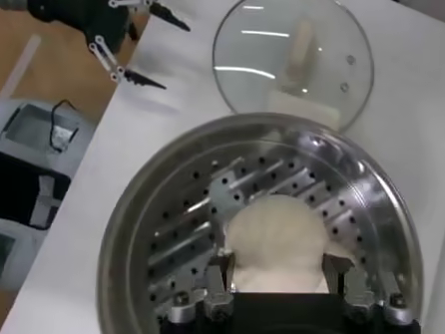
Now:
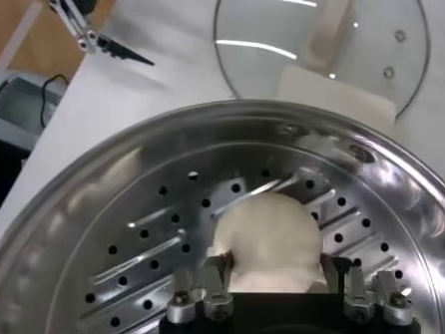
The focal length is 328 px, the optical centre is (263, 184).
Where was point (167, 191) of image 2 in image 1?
[198, 175]
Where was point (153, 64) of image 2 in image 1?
[165, 88]
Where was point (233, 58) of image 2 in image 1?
[228, 80]
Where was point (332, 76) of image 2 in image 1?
[305, 90]
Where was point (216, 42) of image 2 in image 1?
[214, 68]
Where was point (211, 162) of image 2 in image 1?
[224, 154]
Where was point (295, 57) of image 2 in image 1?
[274, 77]
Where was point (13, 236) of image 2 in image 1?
[123, 197]
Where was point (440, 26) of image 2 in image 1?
[381, 49]
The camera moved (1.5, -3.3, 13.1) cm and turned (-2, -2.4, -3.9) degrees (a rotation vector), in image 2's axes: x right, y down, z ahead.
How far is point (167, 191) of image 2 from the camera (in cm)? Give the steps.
Match in image 1: (198, 175)
Lens distortion: small
Without the rotation = (198, 175) rotated by (2, 2.4, 3.9) degrees = (213, 160)
Shift in x = 213 - 167 = 46 px
Pixels from centre = 213 - 263 = -50 px
Depth = (focal length * move right - pixels from centre * move ahead) / shift = (328 * 1.5 - (-50) * 13.1) / 46 = (492 - (-655)) / 46 = 1147 / 46 = 24.9 cm
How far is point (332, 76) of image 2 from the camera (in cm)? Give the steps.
Match in image 1: (305, 90)
Lens distortion: small
Without the rotation = (305, 90) rotated by (2, 2.4, 3.9) degrees = (326, 80)
Shift in x = 326 - 332 = -6 px, too small to triangulate
Estimated depth: about 42.2 cm
